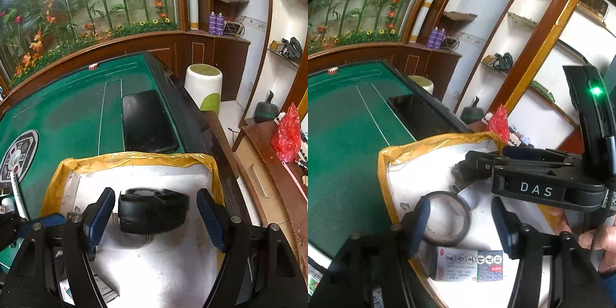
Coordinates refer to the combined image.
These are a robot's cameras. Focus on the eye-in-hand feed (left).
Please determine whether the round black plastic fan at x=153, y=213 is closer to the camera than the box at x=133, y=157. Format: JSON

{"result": true}

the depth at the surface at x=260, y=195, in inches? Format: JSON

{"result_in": 26.9}

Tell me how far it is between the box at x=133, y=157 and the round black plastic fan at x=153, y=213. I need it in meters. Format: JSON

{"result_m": 0.071}

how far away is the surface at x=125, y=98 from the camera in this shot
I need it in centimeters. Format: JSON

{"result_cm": 29.2}

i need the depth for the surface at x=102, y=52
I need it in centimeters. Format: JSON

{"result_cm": 90.0}

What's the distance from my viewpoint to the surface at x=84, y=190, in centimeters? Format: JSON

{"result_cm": 18.0}

